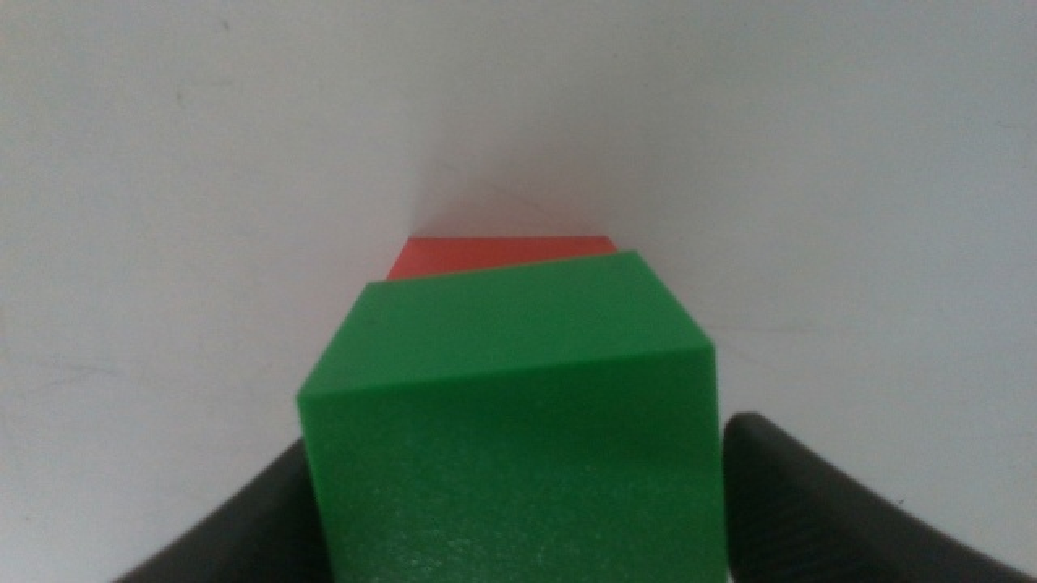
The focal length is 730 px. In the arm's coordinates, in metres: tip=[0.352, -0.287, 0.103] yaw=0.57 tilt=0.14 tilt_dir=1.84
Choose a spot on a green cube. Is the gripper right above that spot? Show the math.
Green cube: pixel (511, 423)
Going straight down, the gripper lands at: (549, 471)
Offset right in the image ~ -0.006 m
Offset up in the image ~ 0.018 m
Image right, in the arm's axes = (cos(yaw), sin(yaw)) = (cos(0.57), sin(0.57)) = (0.842, 0.540)
Image up, in the arm's axes = (-sin(yaw), cos(yaw)) = (-0.540, 0.842)
Move = offset right * image right + offset up * image up = -0.006 * (0.842, 0.540) + 0.018 * (-0.540, 0.842) = (-0.015, 0.012) m
Target = tip + move = (0.352, -0.287) + (-0.015, 0.012) = (0.337, -0.275) m
Distance to move = sqrt((-0.015)**2 + 0.012**2) = 0.019 m
Lined up (within 0.02 m)? 0.019 < 0.02, so yes
